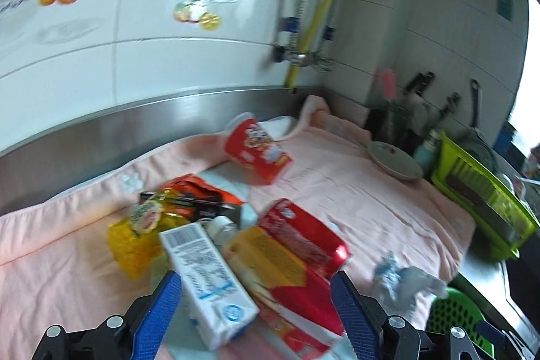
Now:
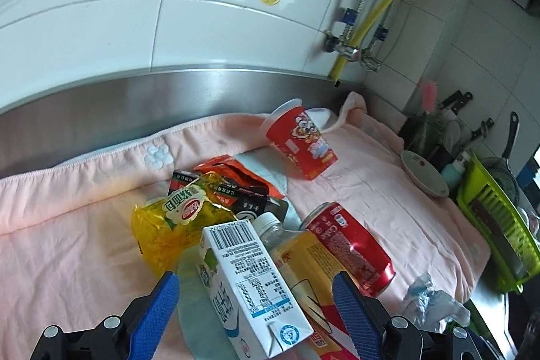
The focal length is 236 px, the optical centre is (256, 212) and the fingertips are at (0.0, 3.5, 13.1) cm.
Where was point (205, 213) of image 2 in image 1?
[166, 223]
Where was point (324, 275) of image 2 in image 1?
[268, 262]
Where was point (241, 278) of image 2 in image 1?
[190, 269]
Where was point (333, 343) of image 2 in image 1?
[286, 323]
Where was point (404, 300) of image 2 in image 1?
[372, 281]
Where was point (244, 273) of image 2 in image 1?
[192, 265]
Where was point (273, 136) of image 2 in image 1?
[230, 150]
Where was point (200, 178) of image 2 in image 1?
[158, 194]
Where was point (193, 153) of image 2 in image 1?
[159, 176]
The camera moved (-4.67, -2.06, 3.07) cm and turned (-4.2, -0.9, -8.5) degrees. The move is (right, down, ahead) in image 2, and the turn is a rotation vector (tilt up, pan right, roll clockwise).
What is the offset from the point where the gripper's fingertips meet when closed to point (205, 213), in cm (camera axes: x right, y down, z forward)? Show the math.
Same point in image 1: (166, 223)
Lens distortion: too large to triangulate
Depth by eye ~ 19.4 cm
Right of the camera ~ -4.3 cm
Down from the camera ~ 0.2 cm
Offset = (right, down, depth) - fingertips = (-4.3, 0.2, 19.4) - (0.0, 3.5, 13.1) = (-4.3, -3.3, 6.3) cm
Is that point where the fingertips would close? no
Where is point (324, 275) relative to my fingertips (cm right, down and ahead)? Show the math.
Same point in image 1: (268, 262)
Lens distortion: too large to triangulate
Depth by eye ~ 18.0 cm
Right of the camera ~ 5.5 cm
Down from the camera ~ 5.1 cm
Offset = (right, down, depth) - fingertips = (5.5, 5.1, 18.0) - (0.0, 3.5, 13.1) = (5.5, 1.6, 4.9) cm
Is that point where the fingertips would close? no
